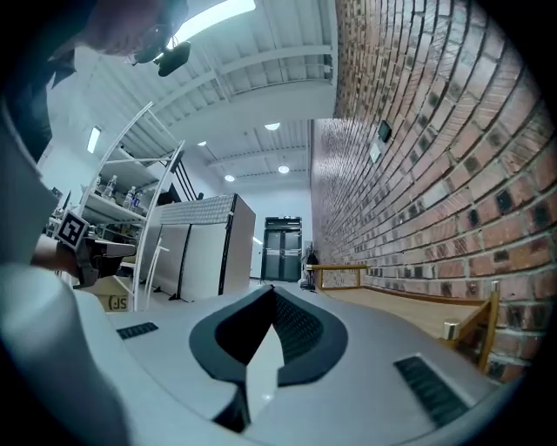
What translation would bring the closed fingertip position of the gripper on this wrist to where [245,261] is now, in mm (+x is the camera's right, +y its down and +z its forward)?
(-503, 678, 2094)

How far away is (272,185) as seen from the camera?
6833 millimetres

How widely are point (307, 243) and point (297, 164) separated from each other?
3.85 metres

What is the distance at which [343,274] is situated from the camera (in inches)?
50.06

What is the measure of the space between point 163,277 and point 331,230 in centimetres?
303.0

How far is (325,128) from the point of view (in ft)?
5.97

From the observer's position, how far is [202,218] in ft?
6.56

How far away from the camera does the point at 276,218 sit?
6210 mm

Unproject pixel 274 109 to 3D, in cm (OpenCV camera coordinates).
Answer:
(-0.6, -137.3, 134.5)

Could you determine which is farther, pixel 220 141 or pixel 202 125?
pixel 220 141

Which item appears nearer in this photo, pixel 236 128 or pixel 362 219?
pixel 362 219

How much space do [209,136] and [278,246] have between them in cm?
497.3

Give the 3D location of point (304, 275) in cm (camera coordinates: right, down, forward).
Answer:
(106.1, 203.7, 451.3)

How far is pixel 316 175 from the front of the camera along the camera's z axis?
3.64 metres

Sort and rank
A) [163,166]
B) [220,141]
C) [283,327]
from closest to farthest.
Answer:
[283,327]
[163,166]
[220,141]

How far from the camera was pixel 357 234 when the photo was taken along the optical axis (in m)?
0.97

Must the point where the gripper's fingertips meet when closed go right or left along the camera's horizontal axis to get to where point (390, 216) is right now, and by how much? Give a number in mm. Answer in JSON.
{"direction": "right", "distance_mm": 591}

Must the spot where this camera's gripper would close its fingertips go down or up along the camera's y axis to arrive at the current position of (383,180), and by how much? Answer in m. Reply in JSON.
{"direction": "up", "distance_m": 0.266}

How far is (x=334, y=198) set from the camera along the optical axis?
5.630 ft

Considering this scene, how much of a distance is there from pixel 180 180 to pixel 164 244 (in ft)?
8.60

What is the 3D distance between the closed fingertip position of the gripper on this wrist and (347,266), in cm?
72.5

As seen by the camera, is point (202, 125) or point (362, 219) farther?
point (202, 125)

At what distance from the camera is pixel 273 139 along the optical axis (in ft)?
16.32

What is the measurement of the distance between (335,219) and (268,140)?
4831 mm

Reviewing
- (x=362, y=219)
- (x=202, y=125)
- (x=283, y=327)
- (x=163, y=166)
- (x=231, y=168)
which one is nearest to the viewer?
(x=283, y=327)

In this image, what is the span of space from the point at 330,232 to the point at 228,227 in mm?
1592

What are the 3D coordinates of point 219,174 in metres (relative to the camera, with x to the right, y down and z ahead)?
(-3.132, -2.564, 6.896)
